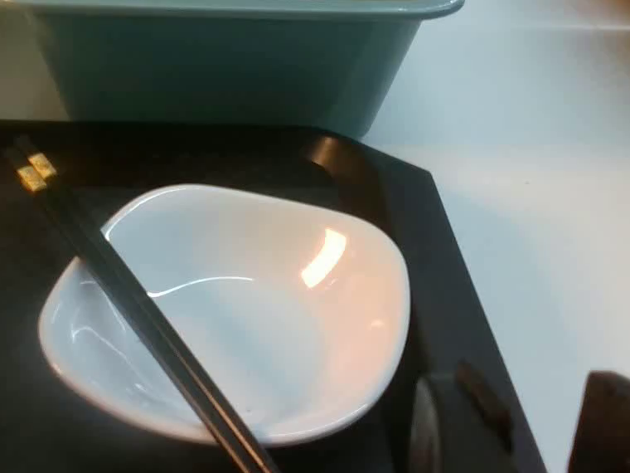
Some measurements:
### Between the surface at (291,407) and the surface at (119,14), what's closest to the camera?
surface at (291,407)

### What's the z-distance of the surface at (370,44) from the camera in inches? Just the number.
14.4

### Determine whether the surface at (488,204) is located at a distance greater than 8 inches from the camera. Return a boolean.
True

### Which would the camera see as farther away: the surface at (307,6) or the surface at (171,455)?
surface at (307,6)

